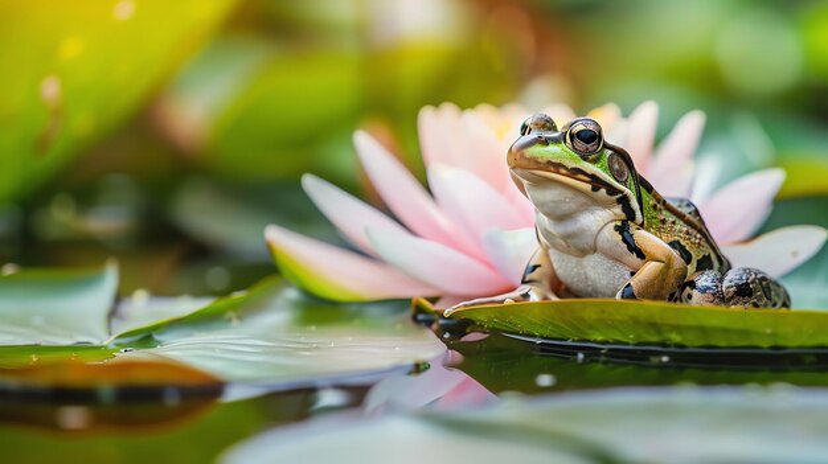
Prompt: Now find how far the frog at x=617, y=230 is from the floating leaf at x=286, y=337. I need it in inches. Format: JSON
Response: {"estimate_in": 3.5}

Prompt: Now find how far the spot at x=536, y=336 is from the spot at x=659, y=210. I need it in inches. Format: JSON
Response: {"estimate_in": 2.0}

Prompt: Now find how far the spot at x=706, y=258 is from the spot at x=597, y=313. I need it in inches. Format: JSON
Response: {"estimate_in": 2.1}

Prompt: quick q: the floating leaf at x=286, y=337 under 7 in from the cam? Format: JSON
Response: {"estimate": false}

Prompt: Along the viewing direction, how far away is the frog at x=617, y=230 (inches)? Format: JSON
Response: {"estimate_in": 14.7}

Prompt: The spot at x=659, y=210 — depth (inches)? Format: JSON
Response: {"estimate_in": 14.9}

